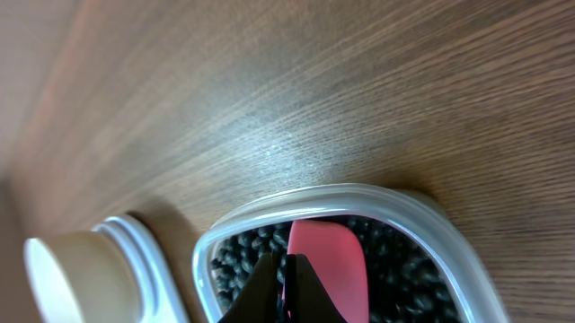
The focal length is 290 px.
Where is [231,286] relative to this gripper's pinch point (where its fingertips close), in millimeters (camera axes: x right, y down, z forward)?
(-33, 44, 87)

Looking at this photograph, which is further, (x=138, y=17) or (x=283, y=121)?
(x=138, y=17)

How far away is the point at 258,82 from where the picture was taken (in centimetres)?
21.7

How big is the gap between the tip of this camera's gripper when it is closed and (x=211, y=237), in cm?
8.5

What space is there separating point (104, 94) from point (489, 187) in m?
0.401

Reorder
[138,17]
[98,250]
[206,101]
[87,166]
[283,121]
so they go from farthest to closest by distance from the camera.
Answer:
[87,166] > [98,250] > [138,17] > [206,101] > [283,121]

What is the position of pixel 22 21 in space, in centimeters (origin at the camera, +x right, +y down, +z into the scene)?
(-31.7, -16.9, 34.9)

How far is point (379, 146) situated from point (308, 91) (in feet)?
0.194

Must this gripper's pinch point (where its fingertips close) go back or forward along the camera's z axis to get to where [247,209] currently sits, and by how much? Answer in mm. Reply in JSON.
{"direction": "forward", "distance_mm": 58}

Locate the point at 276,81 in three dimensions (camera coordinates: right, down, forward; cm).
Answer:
(-0.6, -5.6, 20.7)

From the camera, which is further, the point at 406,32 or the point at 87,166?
the point at 87,166

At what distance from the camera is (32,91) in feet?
1.619

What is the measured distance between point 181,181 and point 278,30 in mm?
185

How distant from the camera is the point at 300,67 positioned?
19.3cm

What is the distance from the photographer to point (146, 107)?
0.310m

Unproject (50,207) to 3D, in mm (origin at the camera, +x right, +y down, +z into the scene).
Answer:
(-498, 100, 615)

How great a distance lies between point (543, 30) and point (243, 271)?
7.42 inches

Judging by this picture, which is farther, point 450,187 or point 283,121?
point 283,121

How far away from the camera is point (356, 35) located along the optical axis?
0.550ft

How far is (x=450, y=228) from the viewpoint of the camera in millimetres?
98

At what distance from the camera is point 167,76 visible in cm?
27.7

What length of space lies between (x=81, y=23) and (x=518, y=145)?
1.473 ft

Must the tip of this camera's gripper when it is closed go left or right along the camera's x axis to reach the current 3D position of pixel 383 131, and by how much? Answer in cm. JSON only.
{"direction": "right", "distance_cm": 5.8}

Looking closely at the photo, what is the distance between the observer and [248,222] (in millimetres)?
151

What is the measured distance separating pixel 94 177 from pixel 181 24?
0.305 metres

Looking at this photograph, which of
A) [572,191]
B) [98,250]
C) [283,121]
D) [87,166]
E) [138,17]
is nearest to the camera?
[572,191]

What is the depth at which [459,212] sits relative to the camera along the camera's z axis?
0.156 m
